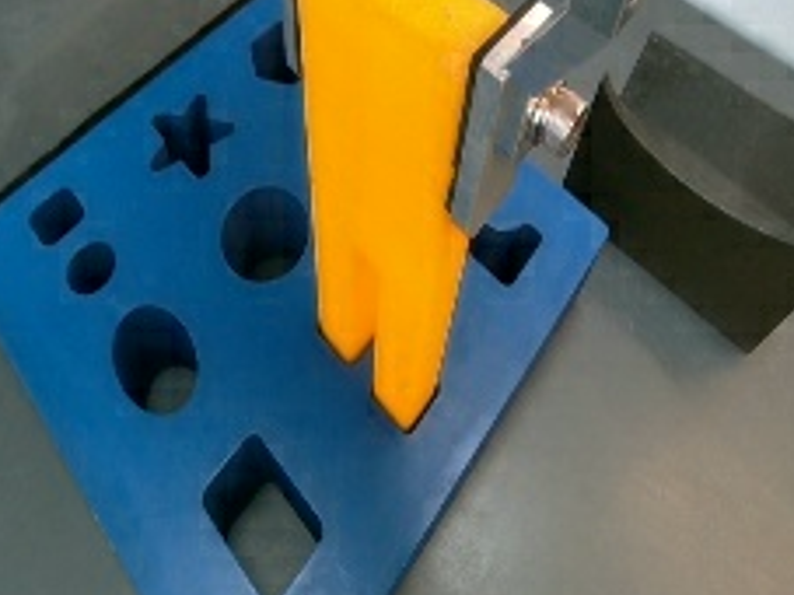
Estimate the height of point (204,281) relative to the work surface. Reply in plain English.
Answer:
Relative to the work surface, the height of point (204,281) is 0.050 metres.
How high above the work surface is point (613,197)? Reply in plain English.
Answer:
Point (613,197) is 0.023 metres above the work surface.
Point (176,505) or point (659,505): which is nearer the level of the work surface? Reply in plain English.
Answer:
Of point (176,505) and point (659,505), point (659,505) is lower.
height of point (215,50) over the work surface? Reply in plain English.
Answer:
Measured up from the work surface, point (215,50) is at 0.052 metres.
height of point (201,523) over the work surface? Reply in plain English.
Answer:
Point (201,523) is 0.050 metres above the work surface.
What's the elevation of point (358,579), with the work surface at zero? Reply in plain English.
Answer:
Point (358,579) is 0.050 metres above the work surface.
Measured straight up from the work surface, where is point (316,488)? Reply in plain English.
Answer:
Measured up from the work surface, point (316,488) is at 0.050 metres.
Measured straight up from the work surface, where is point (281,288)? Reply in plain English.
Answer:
Relative to the work surface, the height of point (281,288) is 0.050 metres.
